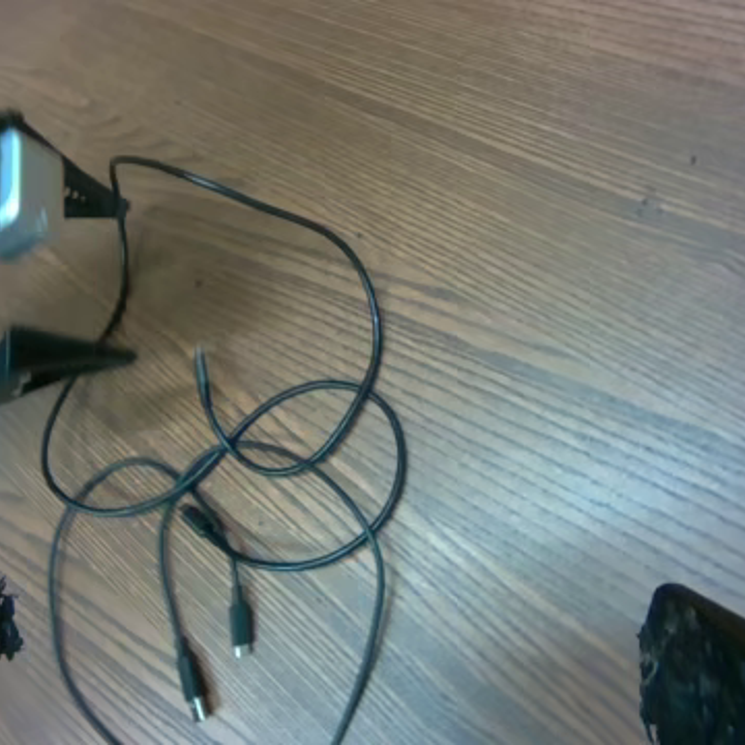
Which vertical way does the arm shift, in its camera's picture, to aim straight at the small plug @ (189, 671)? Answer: down
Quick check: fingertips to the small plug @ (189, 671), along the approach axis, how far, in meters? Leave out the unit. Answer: 0.222
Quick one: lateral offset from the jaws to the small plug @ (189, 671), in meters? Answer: 0.081 to the left
